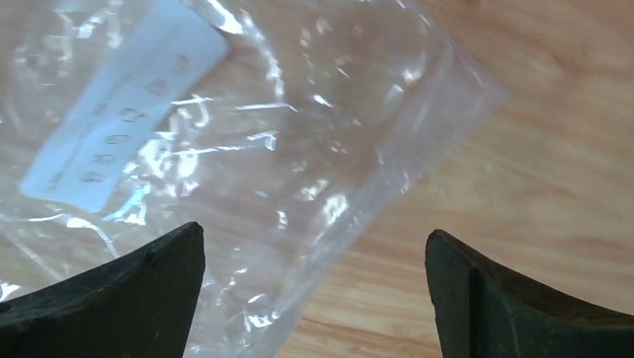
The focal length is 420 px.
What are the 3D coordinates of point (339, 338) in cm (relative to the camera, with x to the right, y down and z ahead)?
(1.4, 9.8, 25.9)

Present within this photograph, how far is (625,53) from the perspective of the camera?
205 millimetres

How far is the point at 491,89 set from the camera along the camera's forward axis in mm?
210

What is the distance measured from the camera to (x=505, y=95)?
0.211m

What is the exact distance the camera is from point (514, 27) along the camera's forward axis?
201 millimetres

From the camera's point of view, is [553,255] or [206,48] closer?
[206,48]

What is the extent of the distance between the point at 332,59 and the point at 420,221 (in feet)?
0.326

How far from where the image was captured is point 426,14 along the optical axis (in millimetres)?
198

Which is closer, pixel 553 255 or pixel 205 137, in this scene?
pixel 205 137

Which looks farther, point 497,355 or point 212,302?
point 212,302

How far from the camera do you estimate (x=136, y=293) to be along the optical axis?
0.099 metres

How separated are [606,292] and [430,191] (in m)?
0.135

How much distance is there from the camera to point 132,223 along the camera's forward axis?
0.231 meters

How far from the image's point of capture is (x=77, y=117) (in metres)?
0.211

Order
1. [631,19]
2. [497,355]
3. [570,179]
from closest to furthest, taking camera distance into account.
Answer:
[497,355], [631,19], [570,179]

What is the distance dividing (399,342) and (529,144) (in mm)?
141

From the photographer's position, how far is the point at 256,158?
0.721 ft

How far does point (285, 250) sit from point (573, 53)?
0.590 feet

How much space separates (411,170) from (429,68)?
53 mm

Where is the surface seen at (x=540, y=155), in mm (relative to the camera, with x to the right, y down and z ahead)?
(120, -13, 222)

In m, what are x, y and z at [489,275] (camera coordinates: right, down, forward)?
(0.039, 0.022, 0.094)

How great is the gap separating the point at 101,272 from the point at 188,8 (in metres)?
0.139

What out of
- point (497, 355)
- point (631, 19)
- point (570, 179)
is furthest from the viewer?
point (570, 179)
